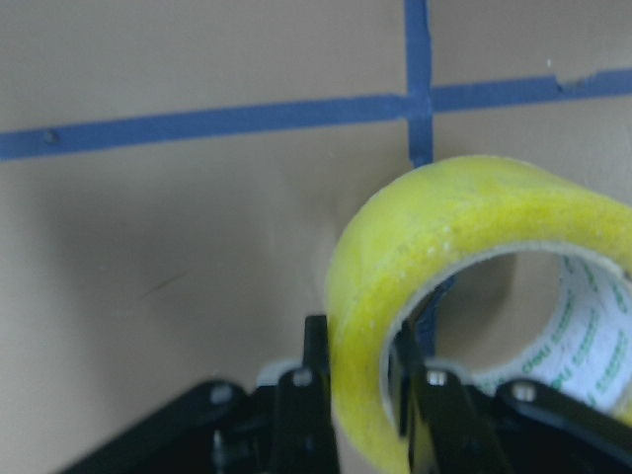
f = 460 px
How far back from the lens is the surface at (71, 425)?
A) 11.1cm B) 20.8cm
B
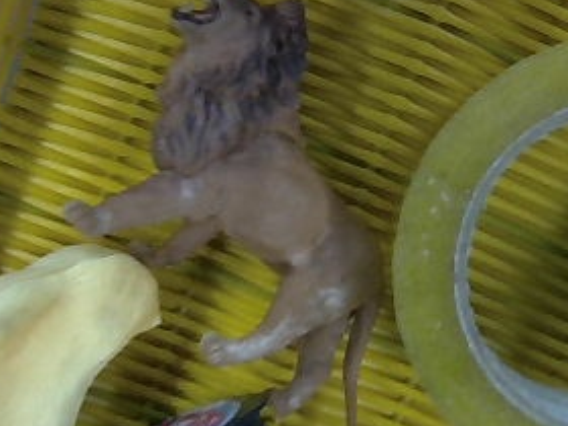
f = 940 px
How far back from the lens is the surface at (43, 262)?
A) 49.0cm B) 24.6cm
B
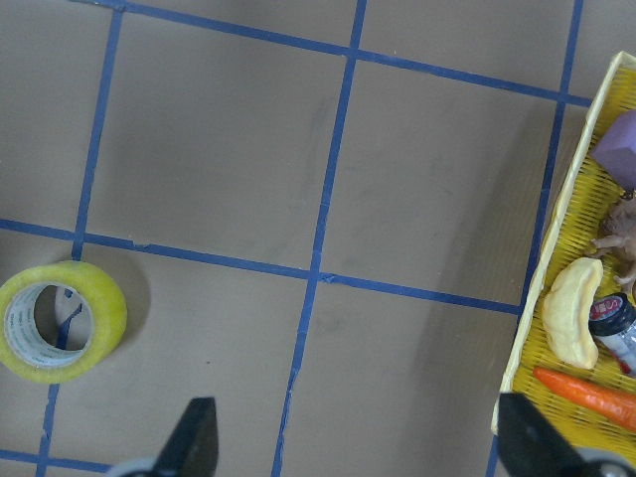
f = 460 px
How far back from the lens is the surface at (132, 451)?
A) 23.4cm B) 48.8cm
B
